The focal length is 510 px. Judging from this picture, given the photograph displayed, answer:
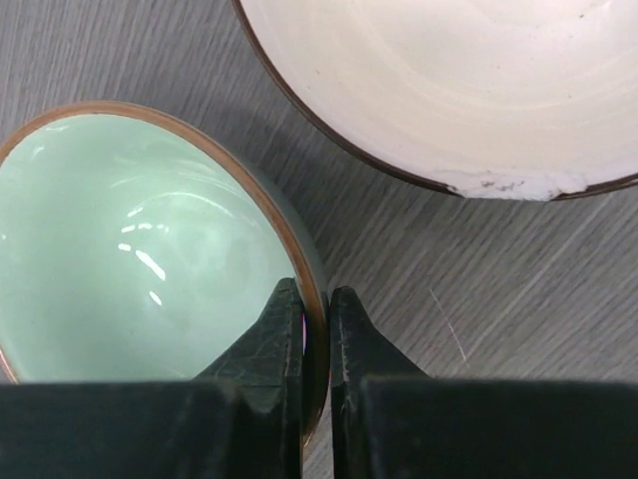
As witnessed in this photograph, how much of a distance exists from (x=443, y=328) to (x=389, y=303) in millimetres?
20

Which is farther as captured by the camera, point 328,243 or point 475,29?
point 328,243

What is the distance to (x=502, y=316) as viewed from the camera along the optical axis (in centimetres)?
16.1

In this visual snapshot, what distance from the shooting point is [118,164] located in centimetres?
15.8

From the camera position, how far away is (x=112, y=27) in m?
0.193

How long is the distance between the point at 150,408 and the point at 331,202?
144 millimetres

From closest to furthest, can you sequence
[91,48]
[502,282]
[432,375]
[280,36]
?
[280,36] → [502,282] → [432,375] → [91,48]

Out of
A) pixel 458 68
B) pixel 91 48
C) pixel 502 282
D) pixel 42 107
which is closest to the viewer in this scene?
pixel 458 68

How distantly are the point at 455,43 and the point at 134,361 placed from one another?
0.146 meters

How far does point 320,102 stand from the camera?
10.2 cm

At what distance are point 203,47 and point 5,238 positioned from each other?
0.091m

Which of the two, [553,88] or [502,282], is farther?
[502,282]

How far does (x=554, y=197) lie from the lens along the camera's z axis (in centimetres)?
8.6

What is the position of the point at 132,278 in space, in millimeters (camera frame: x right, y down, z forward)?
(-66, 14, 180)

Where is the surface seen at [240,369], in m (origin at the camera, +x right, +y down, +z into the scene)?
(-0.013, 0.022, 0.085)

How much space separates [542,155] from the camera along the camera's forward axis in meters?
0.095

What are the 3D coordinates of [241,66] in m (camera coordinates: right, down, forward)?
(-0.026, -0.060, 0.174)

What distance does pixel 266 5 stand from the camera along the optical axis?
0.104 meters

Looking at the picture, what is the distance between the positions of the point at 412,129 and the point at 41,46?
0.179 metres

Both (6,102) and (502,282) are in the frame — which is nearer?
(502,282)

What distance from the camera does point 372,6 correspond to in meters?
0.128

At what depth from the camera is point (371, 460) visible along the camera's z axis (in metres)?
0.034

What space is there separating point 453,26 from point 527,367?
0.351 feet
